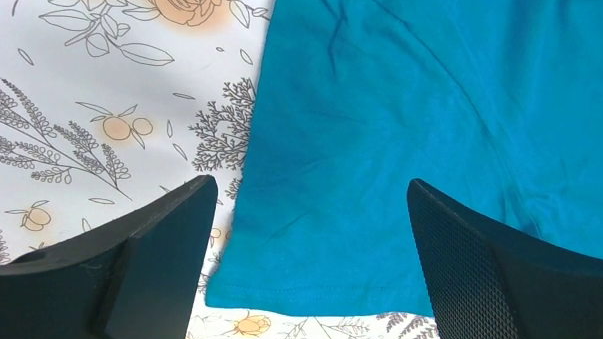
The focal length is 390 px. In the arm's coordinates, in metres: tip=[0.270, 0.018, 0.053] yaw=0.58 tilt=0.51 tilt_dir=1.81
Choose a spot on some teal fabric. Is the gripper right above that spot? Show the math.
Teal fabric: pixel (454, 37)
Spot straight below the gripper: (294, 145)
Gap right in the image: about 0.071 m
Gap up in the image: about 0.049 m
Image right, in the arm's axes = (cos(yaw), sin(yaw)) = (cos(0.58), sin(0.58)) = (0.836, 0.548)
Image up, in the arm's axes = (-sin(yaw), cos(yaw)) = (-0.548, 0.836)
Move = gap right * image right + gap up * image up = 0.071 * (0.836, 0.548) + 0.049 * (-0.548, 0.836) = (0.033, 0.080) m
New position = tip + move = (0.270, 0.018) + (0.033, 0.080) = (0.303, 0.098) m
Distance to move = sqrt(0.033^2 + 0.080^2) = 0.087 m
Lined up (within 0.02 m)? 0.087 >= 0.02, so no
